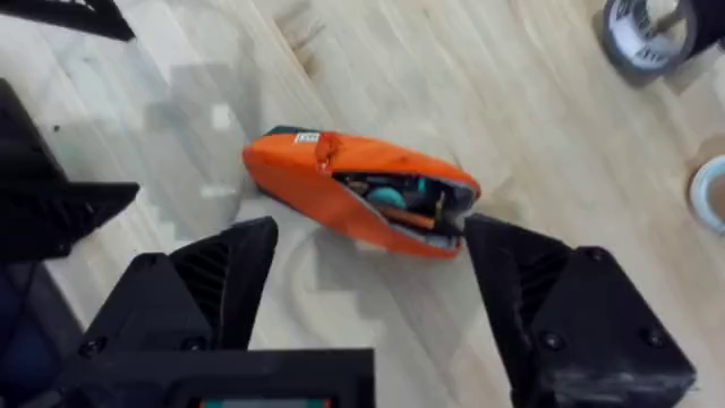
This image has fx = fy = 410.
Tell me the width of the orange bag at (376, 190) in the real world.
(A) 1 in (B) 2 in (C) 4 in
C
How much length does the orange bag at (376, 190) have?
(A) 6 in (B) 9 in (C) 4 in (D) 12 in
B
